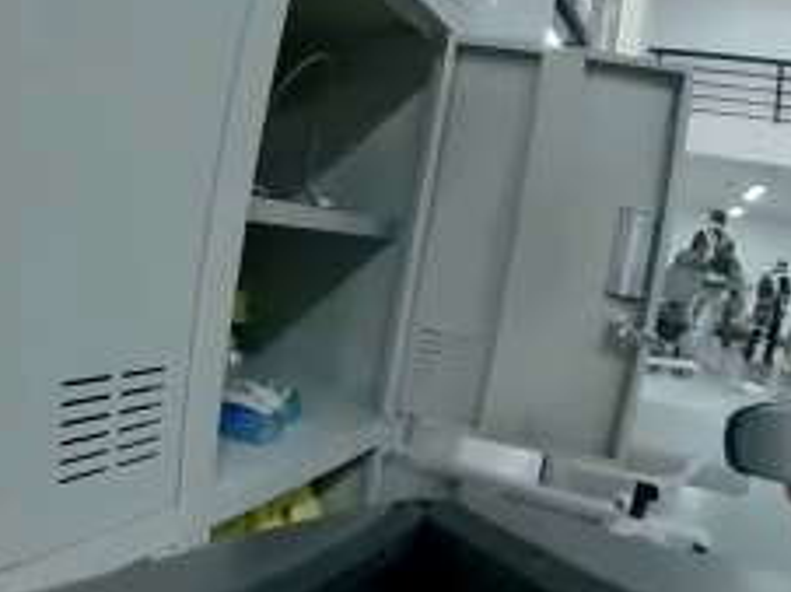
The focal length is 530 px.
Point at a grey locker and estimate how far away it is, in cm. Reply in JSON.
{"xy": [558, 148], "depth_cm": 52.9}
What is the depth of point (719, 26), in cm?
574.1
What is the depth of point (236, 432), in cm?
44.1
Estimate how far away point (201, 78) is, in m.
0.283
